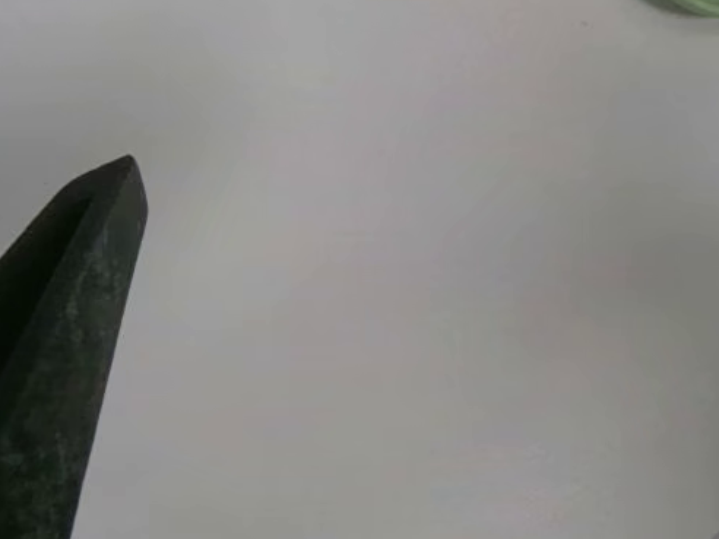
Would the surface at x=569, y=278 be more than 6 inches from the camera in this shot? (Y/N) Y
Q: distance between the surface at x=569, y=278 and the surface at x=256, y=465? Use a full sentence. The surface at x=569, y=278 and the surface at x=256, y=465 are 4.4 inches apart.
Estimate how far from the lens the surface at x=339, y=336 is. Use a full sentence. The camera is separated from the surface at x=339, y=336 by 11.5 inches.
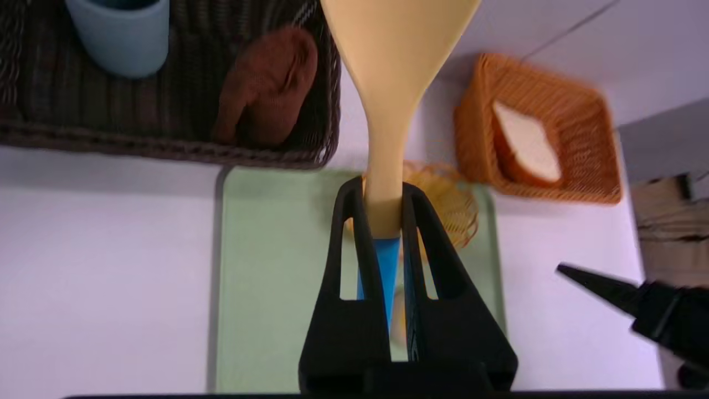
Would the surface at x=518, y=313 be more than 30 inches from the camera in this shot? (Y/N) N
Q: distance between the surface at x=518, y=313 and the surface at x=525, y=19? Use a full sentence. The surface at x=518, y=313 and the surface at x=525, y=19 are 15.5 inches apart.
Estimate how far from the lens the surface at x=459, y=112 is. Use a full sentence. The camera is separated from the surface at x=459, y=112 by 20.6 inches.
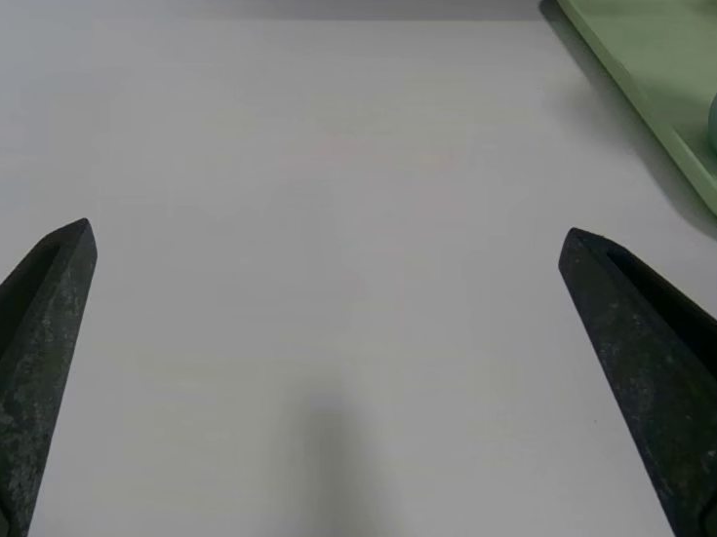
Would the surface at x=681, y=100 be more than 30 inches from the camera in this shot? (Y/N) N
Q: distance between the surface at x=354, y=241 and the surface at x=681, y=100? Use a full sentence. The surface at x=354, y=241 and the surface at x=681, y=100 are 8.0 inches apart.
Estimate how far from the lens the surface at x=12, y=403 is. Use a full sentence. The camera is separated from the surface at x=12, y=403 by 3.0 inches.
